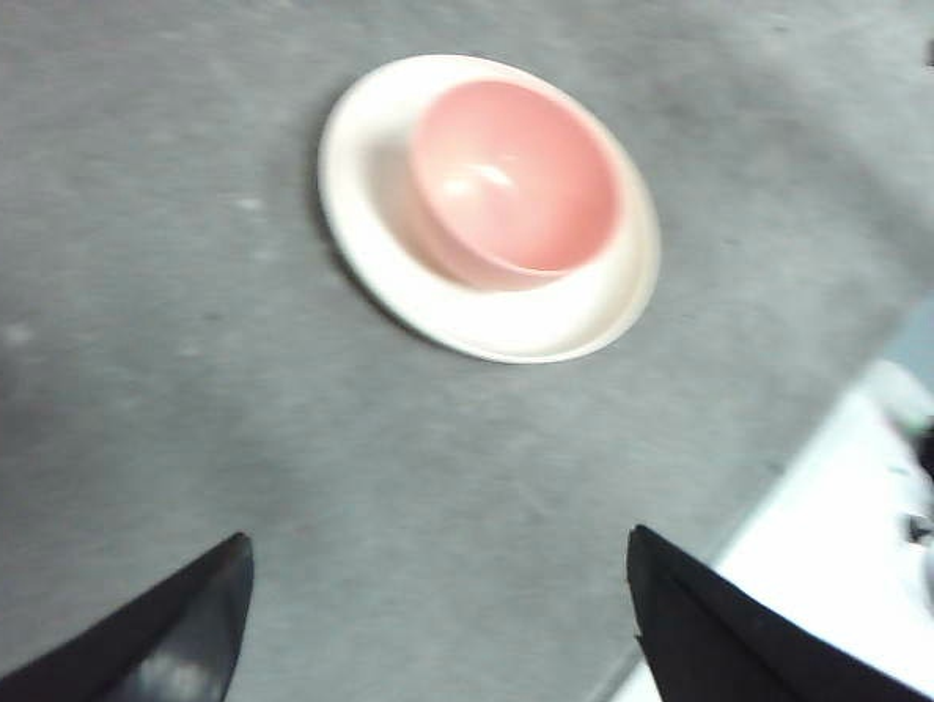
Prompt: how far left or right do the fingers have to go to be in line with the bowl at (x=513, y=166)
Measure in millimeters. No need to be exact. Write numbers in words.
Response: Forty-one millimetres to the right.

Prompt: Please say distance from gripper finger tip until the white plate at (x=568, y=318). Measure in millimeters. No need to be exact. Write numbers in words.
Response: Three hundred twelve millimetres.

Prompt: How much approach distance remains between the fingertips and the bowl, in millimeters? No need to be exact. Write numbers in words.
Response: Three hundred thirty-seven millimetres.

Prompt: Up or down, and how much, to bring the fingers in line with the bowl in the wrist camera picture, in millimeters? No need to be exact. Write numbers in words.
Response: Forty-one millimetres up.

